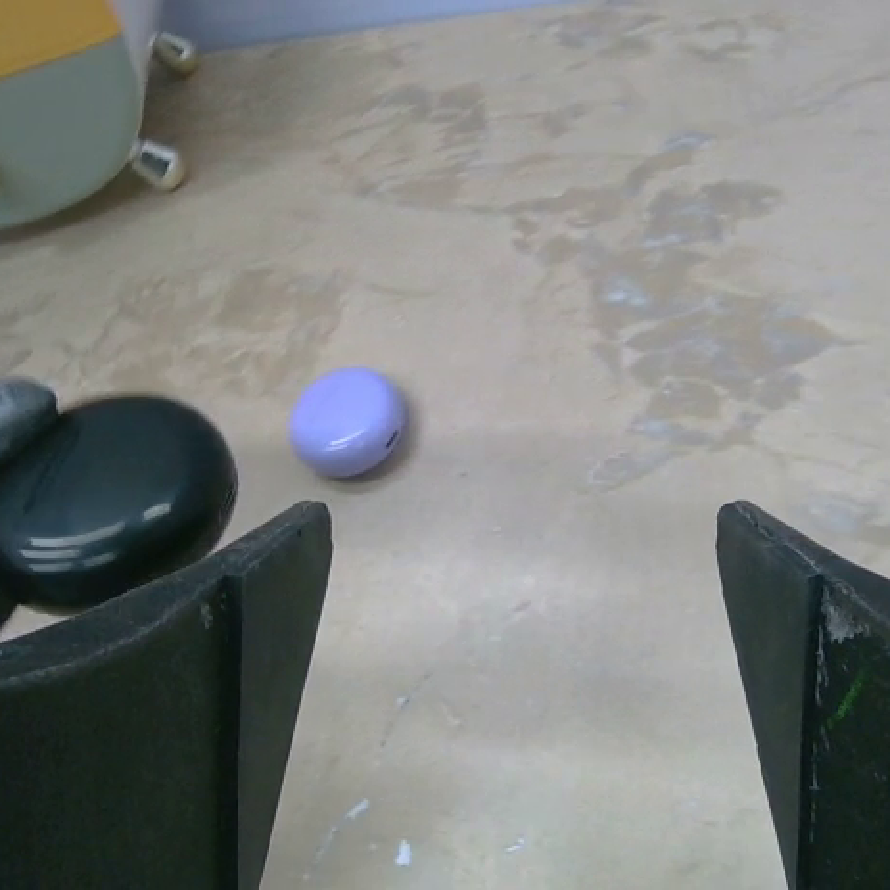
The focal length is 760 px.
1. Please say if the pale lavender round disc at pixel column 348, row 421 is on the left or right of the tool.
Confirmed: left.
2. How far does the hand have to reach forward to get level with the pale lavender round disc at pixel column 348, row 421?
Close to 0.118 metres.
